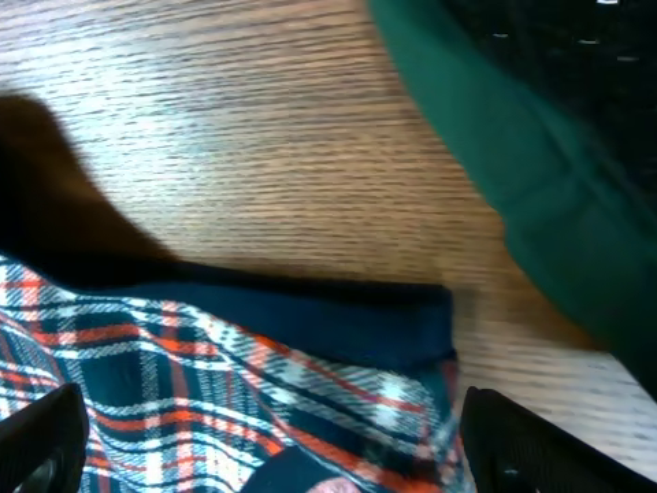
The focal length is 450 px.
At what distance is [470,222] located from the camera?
0.415 ft

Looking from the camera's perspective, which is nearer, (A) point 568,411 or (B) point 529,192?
(B) point 529,192

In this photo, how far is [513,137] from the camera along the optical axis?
0.108 m

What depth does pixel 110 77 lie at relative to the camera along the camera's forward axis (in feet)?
0.446

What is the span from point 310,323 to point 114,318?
0.072 m

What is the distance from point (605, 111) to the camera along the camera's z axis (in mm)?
88

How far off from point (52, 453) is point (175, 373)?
0.267 feet

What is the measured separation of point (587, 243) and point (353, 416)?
7.3cm

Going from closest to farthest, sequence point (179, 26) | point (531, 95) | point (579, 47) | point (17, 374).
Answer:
point (579, 47) → point (531, 95) → point (179, 26) → point (17, 374)

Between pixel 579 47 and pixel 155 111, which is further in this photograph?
pixel 155 111

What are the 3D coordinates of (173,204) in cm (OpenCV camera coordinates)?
(-5.2, -1.4, 14.4)

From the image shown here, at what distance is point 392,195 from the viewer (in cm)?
12.9

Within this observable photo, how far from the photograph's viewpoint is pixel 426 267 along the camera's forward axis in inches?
5.22

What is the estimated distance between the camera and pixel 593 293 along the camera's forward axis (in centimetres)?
11.6

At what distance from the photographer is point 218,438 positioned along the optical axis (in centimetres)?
16.2

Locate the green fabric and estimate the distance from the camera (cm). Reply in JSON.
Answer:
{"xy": [563, 206], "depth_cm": 11.1}

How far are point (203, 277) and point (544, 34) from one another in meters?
0.116

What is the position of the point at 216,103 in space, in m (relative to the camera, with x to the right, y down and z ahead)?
(-0.034, -0.043, 0.131)

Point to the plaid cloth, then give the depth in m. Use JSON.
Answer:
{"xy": [193, 358], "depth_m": 0.148}
